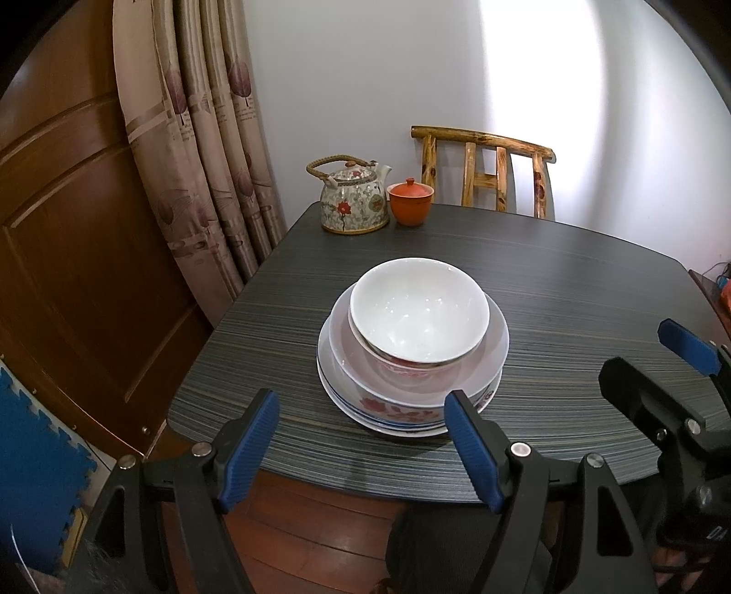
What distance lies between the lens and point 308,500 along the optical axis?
647 millimetres

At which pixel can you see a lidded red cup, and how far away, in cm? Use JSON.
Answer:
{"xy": [410, 202], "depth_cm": 46.9}

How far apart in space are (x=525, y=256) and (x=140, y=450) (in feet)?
3.942

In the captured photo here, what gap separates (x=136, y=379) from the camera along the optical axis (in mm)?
655

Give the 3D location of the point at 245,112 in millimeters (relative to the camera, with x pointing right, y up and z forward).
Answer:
(-358, 632, 651)

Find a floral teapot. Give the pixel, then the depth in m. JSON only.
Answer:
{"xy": [351, 198], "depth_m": 0.465}

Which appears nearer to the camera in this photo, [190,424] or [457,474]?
[457,474]

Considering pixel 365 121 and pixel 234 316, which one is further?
pixel 365 121

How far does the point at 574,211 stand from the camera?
659 millimetres

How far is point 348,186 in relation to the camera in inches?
18.05

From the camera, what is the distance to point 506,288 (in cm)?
37.3

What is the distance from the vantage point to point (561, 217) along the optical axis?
692 millimetres

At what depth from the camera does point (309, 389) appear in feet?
0.918

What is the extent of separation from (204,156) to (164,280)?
16.05 inches

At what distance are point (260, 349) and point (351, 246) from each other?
0.808 ft

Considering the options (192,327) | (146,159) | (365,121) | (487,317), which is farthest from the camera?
(192,327)

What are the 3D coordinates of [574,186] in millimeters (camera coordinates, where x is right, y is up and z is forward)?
(655, 395, 606)

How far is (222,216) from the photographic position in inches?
28.63

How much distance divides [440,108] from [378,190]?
15.77 inches
